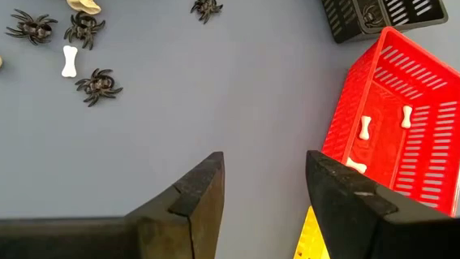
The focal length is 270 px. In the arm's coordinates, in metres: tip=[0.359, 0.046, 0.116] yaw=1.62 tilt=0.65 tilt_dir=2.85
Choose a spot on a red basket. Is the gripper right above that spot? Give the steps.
Red basket: pixel (402, 131)
Where the gripper would land: (216, 178)
Gap right in the picture ≈ 0.204 m
Gap up in the picture ≈ 0.052 m
Picture right, in the arm's axes = (cos(yaw), sin(yaw)) = (cos(1.62), sin(1.62)) = (-0.049, 0.999)
Picture up, in the arm's axes = (-sin(yaw), cos(yaw)) = (-0.999, -0.049)
Move = gap right * picture right + gap up * picture up = 0.204 * (-0.049, 0.999) + 0.052 * (-0.999, -0.049) = (-0.062, 0.201) m
New position = tip + move = (0.359, 0.046) + (-0.062, 0.201) = (0.297, 0.247) m
Distance to move = sqrt((-0.062)^2 + 0.201^2) = 0.210 m
Lined up (within 0.02 m)? 0.210 >= 0.02, so no
